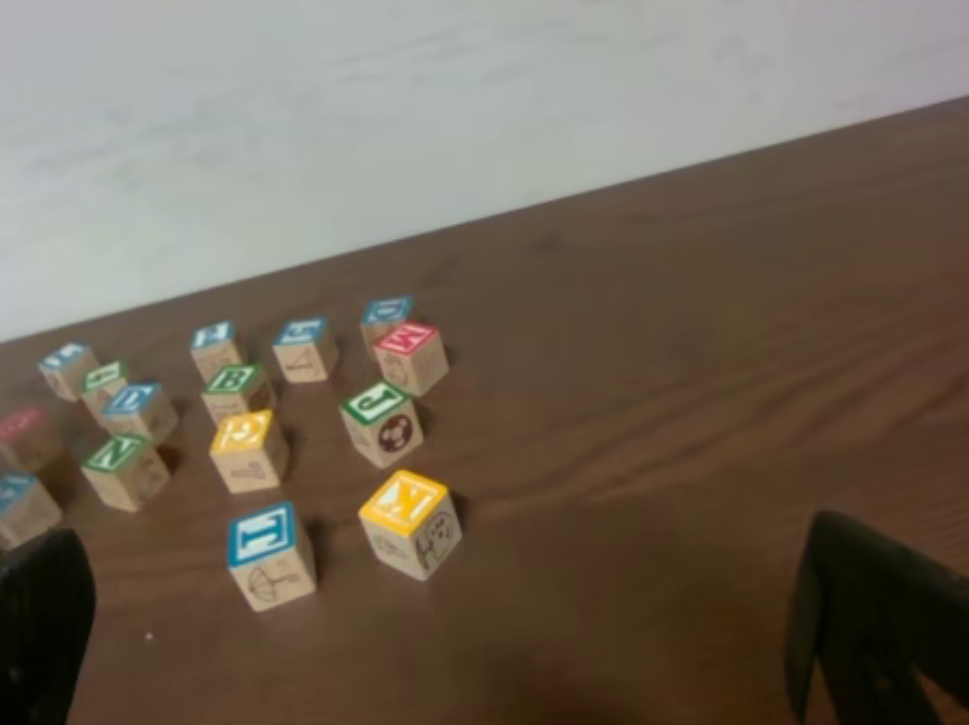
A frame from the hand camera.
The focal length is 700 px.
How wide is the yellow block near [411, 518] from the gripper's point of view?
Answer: About 4 centimeters
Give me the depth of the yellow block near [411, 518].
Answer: About 29 centimeters
